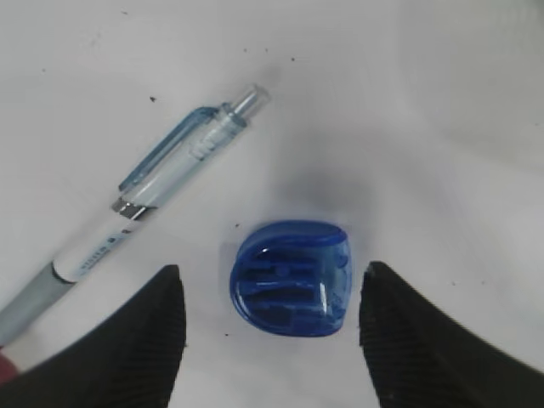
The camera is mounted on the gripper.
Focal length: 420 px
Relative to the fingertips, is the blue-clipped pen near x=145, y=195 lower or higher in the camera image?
The blue-clipped pen near x=145, y=195 is higher in the camera image.
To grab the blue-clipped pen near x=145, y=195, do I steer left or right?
Left, that's it.
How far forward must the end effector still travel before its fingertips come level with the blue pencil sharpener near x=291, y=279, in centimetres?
1.3 centimetres from the fingertips.
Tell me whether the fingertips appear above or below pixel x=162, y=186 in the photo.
The fingertips appear below pixel x=162, y=186 in the photo.
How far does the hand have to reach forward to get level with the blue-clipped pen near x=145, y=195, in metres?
Estimated 0.030 metres.
